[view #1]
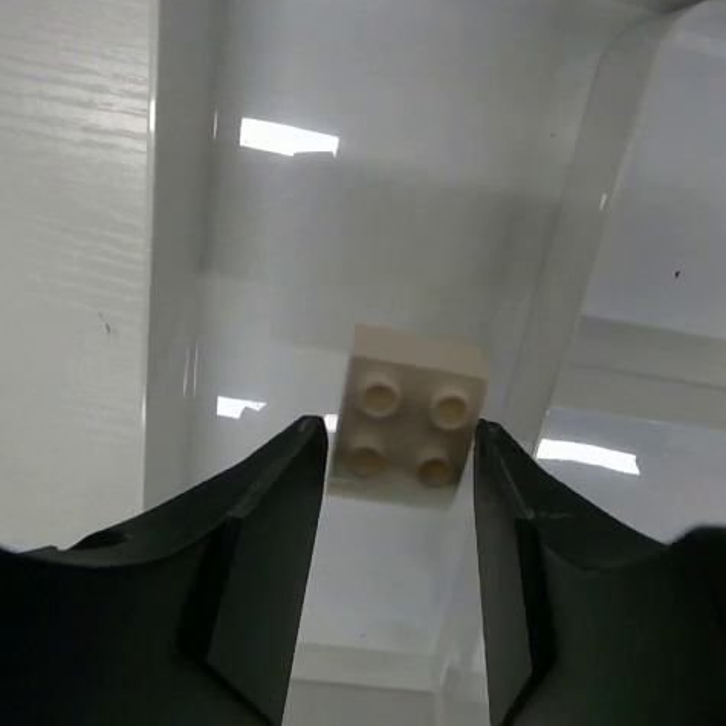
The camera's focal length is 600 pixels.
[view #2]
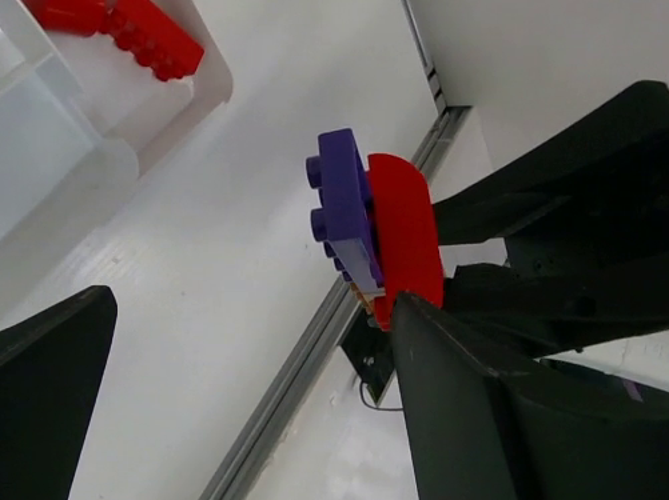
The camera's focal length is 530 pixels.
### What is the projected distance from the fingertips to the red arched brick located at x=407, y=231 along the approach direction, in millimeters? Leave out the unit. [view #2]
35

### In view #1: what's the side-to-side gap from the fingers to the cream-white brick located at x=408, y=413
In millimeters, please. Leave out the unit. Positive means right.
5

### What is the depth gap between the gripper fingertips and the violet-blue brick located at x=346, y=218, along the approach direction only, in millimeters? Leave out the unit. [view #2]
9

